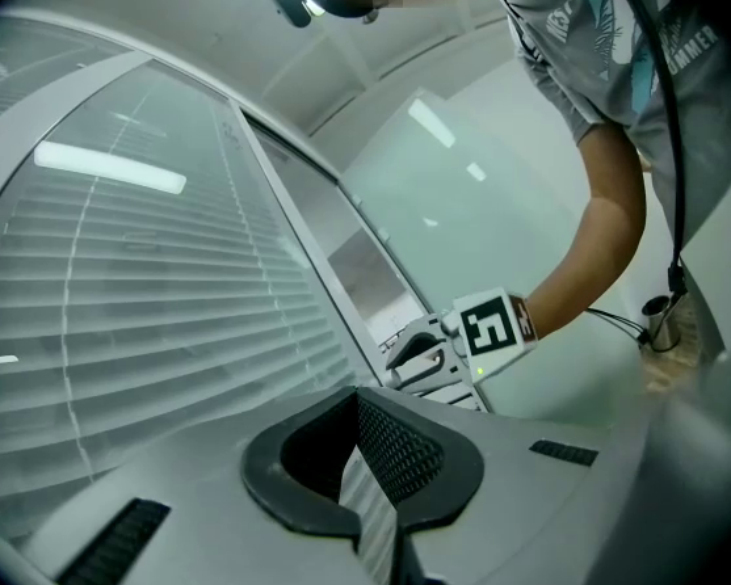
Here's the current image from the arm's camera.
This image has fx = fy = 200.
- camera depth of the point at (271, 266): 0.272 metres
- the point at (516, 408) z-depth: 1.142 metres
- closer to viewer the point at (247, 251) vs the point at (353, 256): the point at (247, 251)
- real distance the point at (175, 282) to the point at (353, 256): 2.188 metres
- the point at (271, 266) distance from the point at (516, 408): 1.754 metres
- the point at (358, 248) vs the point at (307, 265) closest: the point at (307, 265)
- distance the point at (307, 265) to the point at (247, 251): 0.111 metres
